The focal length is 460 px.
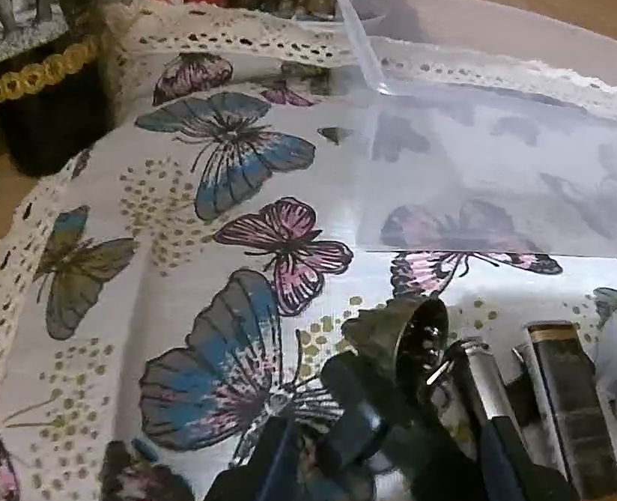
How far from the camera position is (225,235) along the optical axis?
0.183 m

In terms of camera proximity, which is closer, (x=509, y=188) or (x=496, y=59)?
(x=509, y=188)

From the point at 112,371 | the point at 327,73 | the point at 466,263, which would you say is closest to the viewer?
the point at 112,371

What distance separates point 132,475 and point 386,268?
116 millimetres

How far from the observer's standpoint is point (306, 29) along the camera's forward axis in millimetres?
266

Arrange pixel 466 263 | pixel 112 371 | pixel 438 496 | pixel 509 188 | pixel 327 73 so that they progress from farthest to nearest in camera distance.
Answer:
1. pixel 327 73
2. pixel 466 263
3. pixel 509 188
4. pixel 112 371
5. pixel 438 496

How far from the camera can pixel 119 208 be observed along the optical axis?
0.195 m

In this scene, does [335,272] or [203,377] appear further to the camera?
[335,272]

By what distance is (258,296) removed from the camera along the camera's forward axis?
0.532 feet

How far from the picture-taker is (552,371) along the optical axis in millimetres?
128

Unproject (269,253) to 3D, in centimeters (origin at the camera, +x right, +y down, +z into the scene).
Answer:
(-1.5, 0.1, 17.6)

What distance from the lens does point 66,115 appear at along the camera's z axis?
21.0 cm

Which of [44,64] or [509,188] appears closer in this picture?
[509,188]

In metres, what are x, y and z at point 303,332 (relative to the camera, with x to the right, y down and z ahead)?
(-0.002, 0.027, 0.154)

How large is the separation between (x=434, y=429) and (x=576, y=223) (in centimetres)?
11.4

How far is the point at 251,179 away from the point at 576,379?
0.508 feet

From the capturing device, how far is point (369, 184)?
0.155 metres

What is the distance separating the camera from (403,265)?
176mm

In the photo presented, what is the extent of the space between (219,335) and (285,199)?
0.234 feet

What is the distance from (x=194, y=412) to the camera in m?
0.131

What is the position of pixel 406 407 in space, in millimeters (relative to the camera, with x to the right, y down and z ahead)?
(26, 43, 119)

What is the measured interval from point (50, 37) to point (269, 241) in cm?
14.9

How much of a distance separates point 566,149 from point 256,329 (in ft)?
0.410
